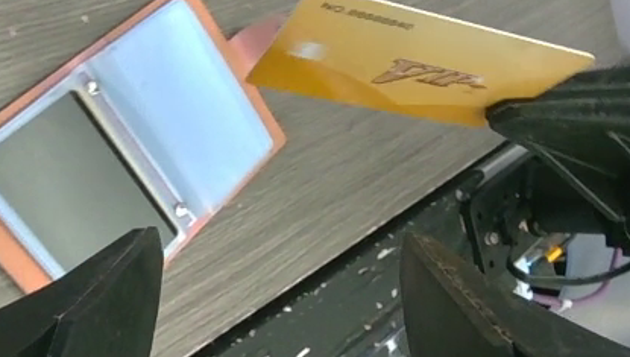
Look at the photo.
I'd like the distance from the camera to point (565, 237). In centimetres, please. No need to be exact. 61 centimetres
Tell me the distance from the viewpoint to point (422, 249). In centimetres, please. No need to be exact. 13 centimetres
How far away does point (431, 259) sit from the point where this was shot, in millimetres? 121 millimetres
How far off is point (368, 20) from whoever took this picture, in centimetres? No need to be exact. 17 centimetres
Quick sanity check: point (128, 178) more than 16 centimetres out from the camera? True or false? true
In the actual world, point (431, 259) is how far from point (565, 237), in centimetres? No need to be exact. 54 centimetres
